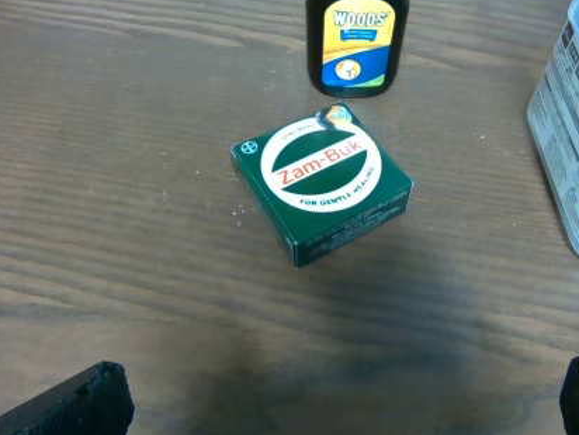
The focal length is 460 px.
Operator: So how far away from us is the spot at (51,261) in this picture? Report lengths in cm. Tell me briefly.
Robot: Depth: 22.4cm.
Operator: what depth is the spot at (132,276) at
Report lengths in cm. Answer in a sentence.
Robot: I'd estimate 21.8cm.
Operator: I need to know which of the spot at (463,138) and the spot at (446,42) is farther from the camera. Answer in a sentence.
Robot: The more distant is the spot at (446,42).
Operator: depth from camera for the spot at (515,373)
Report lengths in cm. Tell me briefly.
Robot: About 18.3cm.
Operator: camera to the spot at (423,396) distance pls
Report lengths in cm. Tell me briefly.
Robot: Somewhere near 18.1cm.
